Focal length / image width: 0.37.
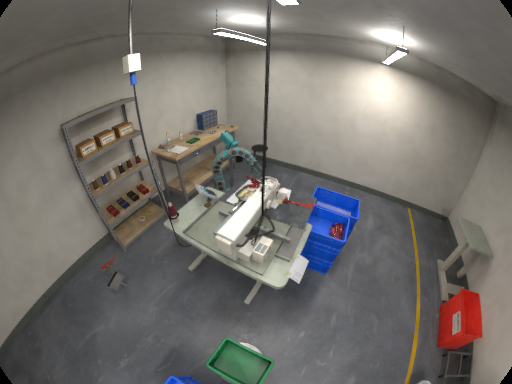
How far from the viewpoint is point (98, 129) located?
5.388 feet

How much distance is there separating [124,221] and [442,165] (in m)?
5.46

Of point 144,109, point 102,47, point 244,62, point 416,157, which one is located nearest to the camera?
point 102,47

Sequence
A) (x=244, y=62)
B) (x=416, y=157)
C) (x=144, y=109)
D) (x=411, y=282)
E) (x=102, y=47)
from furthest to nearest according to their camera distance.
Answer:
1. (x=244, y=62)
2. (x=416, y=157)
3. (x=144, y=109)
4. (x=411, y=282)
5. (x=102, y=47)

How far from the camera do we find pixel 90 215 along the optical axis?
5.973 ft

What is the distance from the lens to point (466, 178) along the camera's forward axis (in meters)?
1.87

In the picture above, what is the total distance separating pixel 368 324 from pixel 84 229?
3657mm

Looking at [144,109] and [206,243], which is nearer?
[206,243]

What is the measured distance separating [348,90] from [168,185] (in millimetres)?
3400

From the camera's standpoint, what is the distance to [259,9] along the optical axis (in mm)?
1331

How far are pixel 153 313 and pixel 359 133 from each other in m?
3.90

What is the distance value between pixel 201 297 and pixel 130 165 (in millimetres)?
1768

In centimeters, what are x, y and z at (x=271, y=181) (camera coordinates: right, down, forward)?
(13.1, -8.9, 157.5)

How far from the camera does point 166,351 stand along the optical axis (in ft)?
3.83

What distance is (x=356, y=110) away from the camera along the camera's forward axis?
2603mm

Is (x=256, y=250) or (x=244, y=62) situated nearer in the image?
(x=256, y=250)

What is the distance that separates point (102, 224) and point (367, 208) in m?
4.25

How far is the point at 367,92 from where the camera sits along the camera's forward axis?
2.34 meters

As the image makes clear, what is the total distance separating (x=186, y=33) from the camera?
6.949 feet

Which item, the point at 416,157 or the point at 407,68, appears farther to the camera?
the point at 416,157

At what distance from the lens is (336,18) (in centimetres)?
129.5

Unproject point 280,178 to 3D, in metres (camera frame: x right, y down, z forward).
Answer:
(0.471, -0.259, 3.564)

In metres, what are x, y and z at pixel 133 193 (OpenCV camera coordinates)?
(-1.681, 0.021, 2.187)
